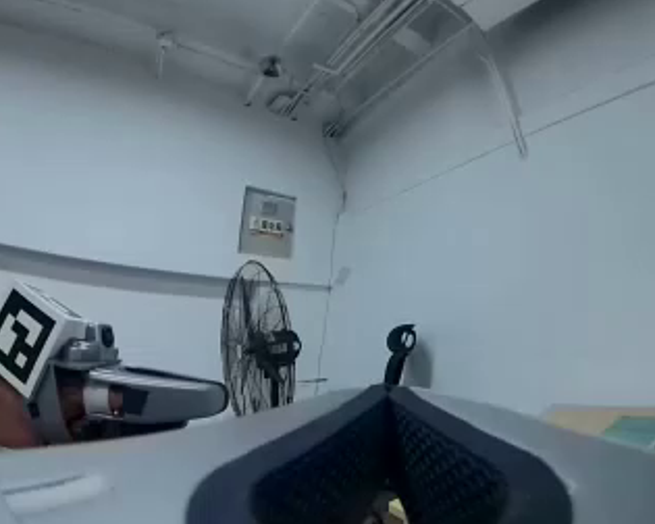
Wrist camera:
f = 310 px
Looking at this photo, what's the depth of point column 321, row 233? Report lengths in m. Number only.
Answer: 2.71
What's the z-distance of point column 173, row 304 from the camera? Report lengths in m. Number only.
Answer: 2.14
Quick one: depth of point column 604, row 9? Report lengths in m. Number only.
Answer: 0.93
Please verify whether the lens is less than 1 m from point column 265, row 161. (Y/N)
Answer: N
